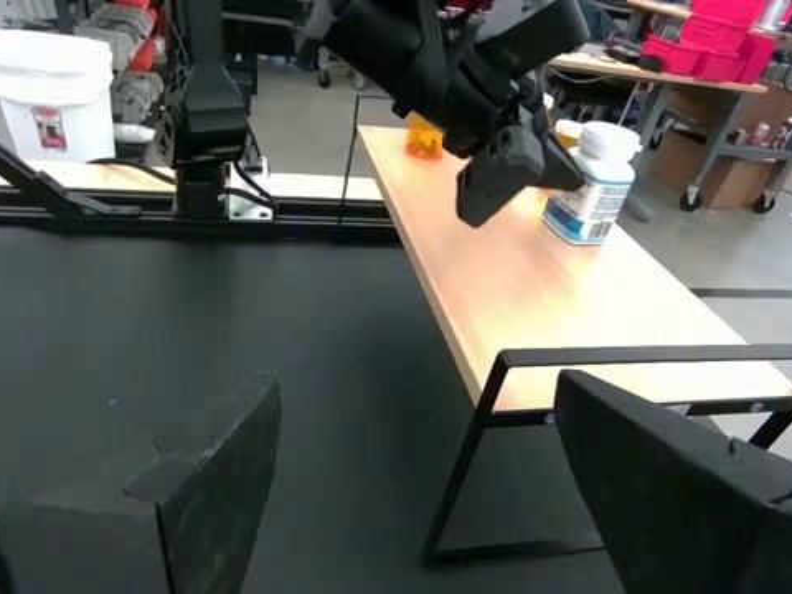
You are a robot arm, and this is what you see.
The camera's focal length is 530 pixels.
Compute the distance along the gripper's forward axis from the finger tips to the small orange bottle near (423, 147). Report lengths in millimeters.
435 millimeters

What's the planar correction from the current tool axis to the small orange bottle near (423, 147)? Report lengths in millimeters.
44 millimeters to the right, then 12 millimeters up

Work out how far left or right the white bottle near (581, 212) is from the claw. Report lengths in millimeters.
151 millimeters to the right

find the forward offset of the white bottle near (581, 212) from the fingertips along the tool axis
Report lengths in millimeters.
301 millimeters

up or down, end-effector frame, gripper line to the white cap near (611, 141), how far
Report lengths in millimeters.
28 millimeters up

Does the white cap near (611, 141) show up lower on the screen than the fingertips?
no

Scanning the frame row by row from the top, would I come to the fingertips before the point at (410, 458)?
yes

